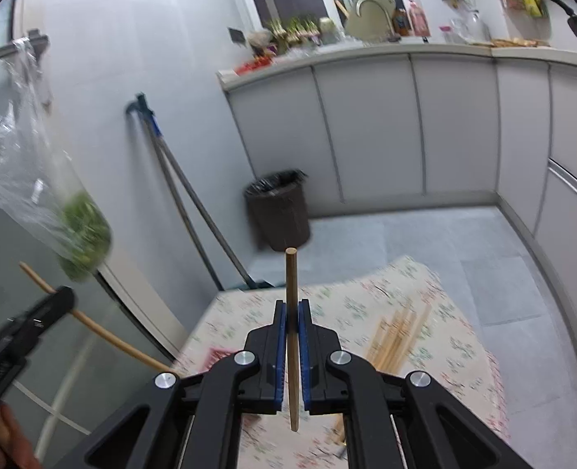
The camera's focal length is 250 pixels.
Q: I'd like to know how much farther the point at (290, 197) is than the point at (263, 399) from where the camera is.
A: 93.2 cm
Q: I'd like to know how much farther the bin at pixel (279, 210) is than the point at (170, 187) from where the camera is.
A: 42.2 cm
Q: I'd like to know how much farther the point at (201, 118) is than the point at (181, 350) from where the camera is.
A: 32.8 cm
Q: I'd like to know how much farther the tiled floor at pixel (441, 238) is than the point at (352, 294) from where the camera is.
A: 44.9 cm
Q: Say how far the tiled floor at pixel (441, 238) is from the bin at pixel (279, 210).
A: 69.0 cm
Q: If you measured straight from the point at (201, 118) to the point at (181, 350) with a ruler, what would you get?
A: 78.4 cm
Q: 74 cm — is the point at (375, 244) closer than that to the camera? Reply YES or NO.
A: NO
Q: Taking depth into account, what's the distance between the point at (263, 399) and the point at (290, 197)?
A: 95.3 cm
